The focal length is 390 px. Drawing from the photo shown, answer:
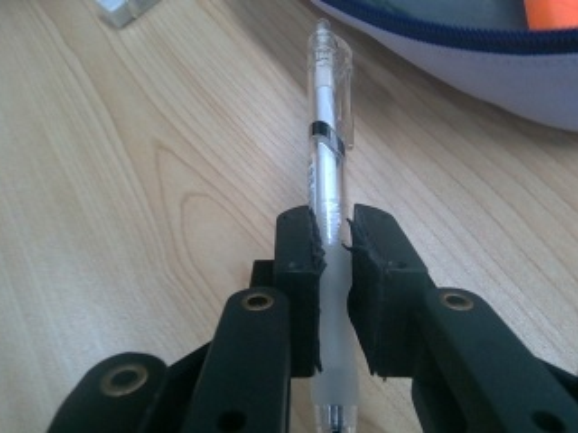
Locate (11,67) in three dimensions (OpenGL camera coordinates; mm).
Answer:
(-140, 75, -199)

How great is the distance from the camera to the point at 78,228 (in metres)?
0.158

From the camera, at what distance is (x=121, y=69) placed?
0.190 m

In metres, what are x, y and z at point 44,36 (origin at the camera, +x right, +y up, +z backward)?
(-0.127, 0.094, -0.206)

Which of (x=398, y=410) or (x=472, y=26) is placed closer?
(x=398, y=410)

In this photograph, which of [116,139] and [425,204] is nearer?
[425,204]

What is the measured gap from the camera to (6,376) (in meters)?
0.139

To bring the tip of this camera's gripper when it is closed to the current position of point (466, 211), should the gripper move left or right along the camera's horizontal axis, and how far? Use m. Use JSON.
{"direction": "right", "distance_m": 0.054}

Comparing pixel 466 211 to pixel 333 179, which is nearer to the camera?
pixel 333 179

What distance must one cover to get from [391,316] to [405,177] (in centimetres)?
8.6

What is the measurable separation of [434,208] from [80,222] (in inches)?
5.45

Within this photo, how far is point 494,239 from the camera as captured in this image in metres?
0.136

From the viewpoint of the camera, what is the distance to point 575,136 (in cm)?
14.8

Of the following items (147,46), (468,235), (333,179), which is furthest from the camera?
(147,46)

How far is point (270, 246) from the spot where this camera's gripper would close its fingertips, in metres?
0.038

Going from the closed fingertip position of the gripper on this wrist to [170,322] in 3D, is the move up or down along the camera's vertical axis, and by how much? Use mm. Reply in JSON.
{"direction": "down", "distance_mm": 31}

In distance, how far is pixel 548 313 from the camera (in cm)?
12.5

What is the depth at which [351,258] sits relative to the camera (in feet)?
0.300

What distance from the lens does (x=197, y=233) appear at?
0.151 metres

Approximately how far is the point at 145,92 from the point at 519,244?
16.8cm

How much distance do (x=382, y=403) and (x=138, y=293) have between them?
0.093 m

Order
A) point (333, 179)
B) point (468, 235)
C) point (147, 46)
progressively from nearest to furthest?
point (333, 179), point (468, 235), point (147, 46)

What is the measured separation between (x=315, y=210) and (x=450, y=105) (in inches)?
3.75

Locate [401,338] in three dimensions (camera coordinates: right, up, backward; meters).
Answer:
(0.022, -0.023, -0.075)

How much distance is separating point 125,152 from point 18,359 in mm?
88

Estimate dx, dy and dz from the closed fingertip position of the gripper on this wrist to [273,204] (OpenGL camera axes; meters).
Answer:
(-0.017, 0.011, -0.040)

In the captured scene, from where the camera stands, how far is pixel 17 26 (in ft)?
0.694
